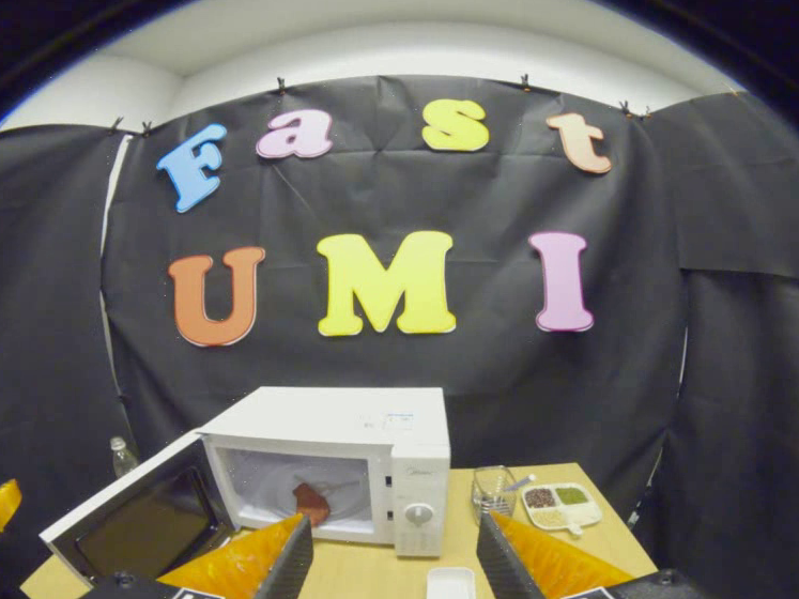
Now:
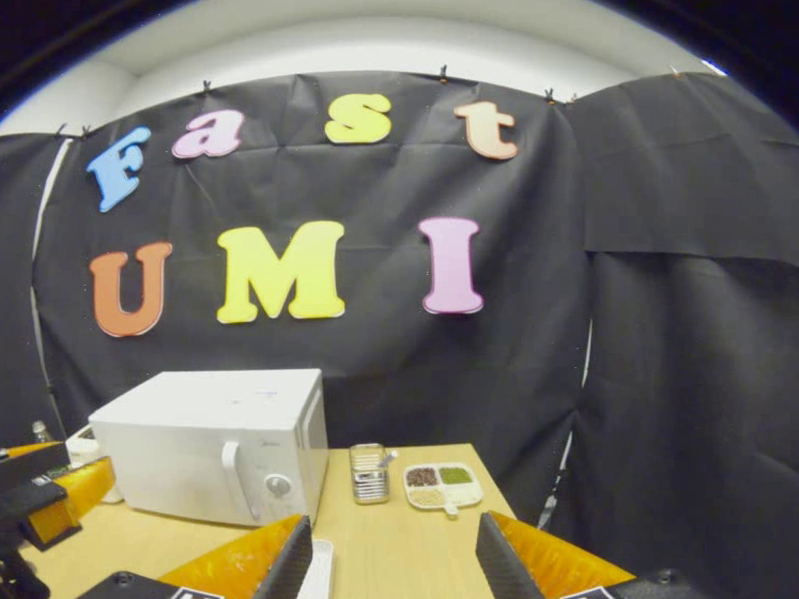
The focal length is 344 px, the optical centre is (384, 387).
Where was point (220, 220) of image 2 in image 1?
[319, 226]
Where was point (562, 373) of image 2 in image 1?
[658, 392]
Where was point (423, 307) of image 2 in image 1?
[536, 324]
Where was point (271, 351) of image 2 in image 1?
[376, 366]
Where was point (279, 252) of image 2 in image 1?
[385, 263]
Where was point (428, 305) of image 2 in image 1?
[541, 322]
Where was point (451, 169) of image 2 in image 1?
[553, 182]
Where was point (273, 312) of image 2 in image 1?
[380, 326]
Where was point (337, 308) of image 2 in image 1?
[448, 323]
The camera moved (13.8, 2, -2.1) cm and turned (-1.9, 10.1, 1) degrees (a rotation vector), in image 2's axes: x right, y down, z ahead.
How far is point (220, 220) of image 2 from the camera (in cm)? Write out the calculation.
Match in image 1: (319, 226)
Lens distortion: too large to triangulate
Depth by eye ≈ 78.2 cm
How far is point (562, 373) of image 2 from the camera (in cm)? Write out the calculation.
Match in image 1: (658, 392)
Lens distortion: too large to triangulate
Depth by eye ≈ 96.2 cm
